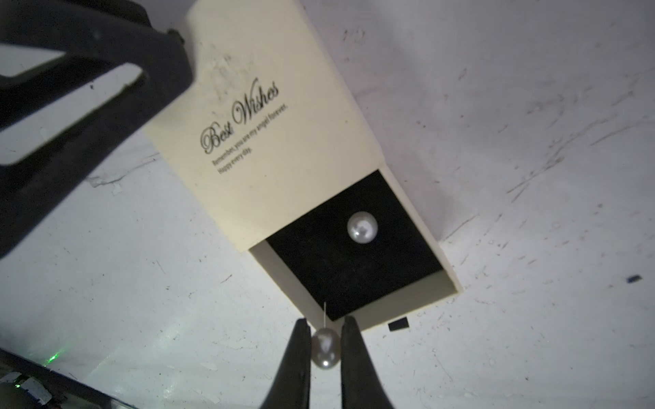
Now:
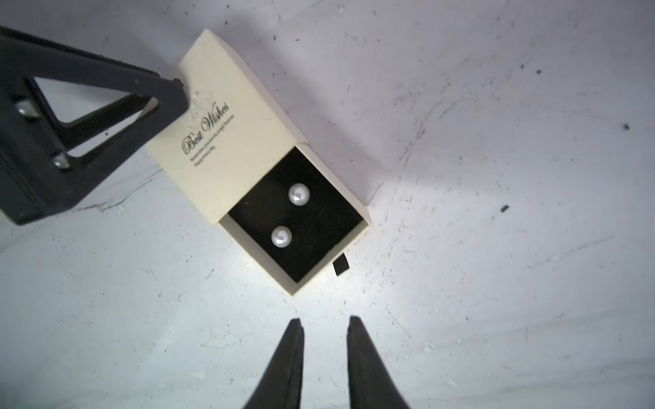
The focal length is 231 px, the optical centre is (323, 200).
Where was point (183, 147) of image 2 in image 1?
[202, 142]
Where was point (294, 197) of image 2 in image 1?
[355, 231]
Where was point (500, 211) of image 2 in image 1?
[626, 280]
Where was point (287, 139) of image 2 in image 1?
[368, 157]
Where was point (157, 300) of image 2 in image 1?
[164, 292]
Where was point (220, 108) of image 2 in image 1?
[265, 91]
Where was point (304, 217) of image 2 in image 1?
[361, 254]
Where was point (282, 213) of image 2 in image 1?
[333, 244]
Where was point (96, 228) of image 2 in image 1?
[89, 204]
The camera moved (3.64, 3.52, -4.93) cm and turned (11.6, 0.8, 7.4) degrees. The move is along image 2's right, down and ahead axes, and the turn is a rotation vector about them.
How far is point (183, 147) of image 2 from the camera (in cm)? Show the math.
Match in image 1: (202, 142)
Lens distortion: small
Corrected for the turn = (202, 142) rotated by (-11.6, -0.8, -7.4) degrees = (197, 205)
Disparity in y = 205 - 147 = 58 px
Pixels from centre = 205 - 200 = 5 px
Depth = (focal length · move down - pixels from centre · move ahead) / disparity = (231 · 3.52 - 5 · (-4.93)) / 58 = (813.12 - (-24.65)) / 58 = 837.77 / 58 = 14.4 cm
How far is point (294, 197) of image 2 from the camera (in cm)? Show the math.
Match in image 1: (355, 231)
Lens distortion: small
Corrected for the turn = (355, 231) rotated by (-11.6, -0.8, -7.4) degrees = (360, 276)
Disparity in y = 276 - 197 = 79 px
Pixels from centre = 276 - 200 = 76 px
Depth = (focal length · move down - pixels from centre · move ahead) / disparity = (231 · 3.52 - 76 · (-4.93)) / 79 = (813.12 - (-374.68)) / 79 = 1187.8 / 79 = 15.0 cm
